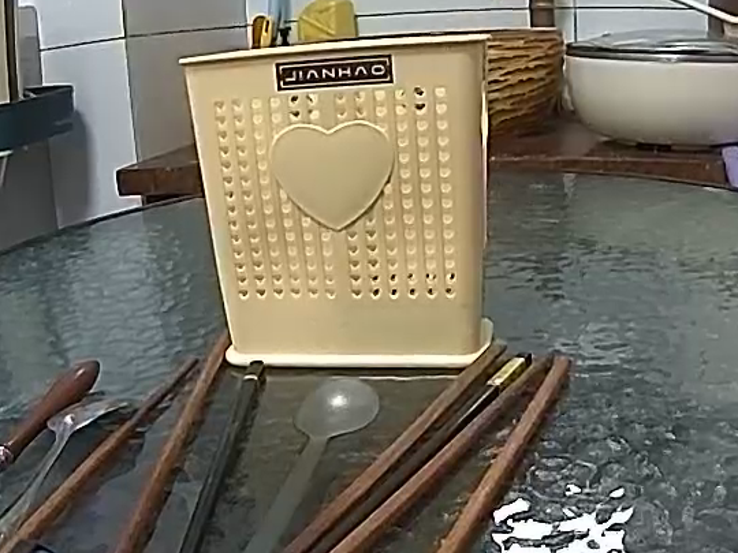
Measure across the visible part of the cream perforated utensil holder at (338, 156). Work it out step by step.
Actual size ≈ 13.2 cm
Edges: (206, 207), (484, 200)
Apparent size = √((484 - 206)² + (207 - 200)²) = 278 px
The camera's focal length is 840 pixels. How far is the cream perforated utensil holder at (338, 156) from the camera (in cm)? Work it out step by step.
Depth = focal length · actual size / apparent size = 840 · 13.2 / 278 = 39.9 cm
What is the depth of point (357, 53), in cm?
35.9
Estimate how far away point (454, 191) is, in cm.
37.8
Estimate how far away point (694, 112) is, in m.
0.915
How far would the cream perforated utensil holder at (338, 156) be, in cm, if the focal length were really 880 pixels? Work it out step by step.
Depth = focal length · actual size / apparent size = 880 · 13.2 / 278 = 41.8 cm
